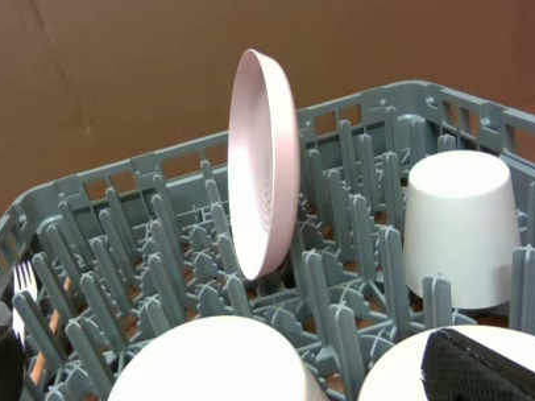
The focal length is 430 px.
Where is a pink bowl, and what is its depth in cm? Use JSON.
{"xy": [251, 186], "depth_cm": 40.4}
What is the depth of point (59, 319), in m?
0.40
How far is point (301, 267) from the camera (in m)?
0.31
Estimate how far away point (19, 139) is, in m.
0.58
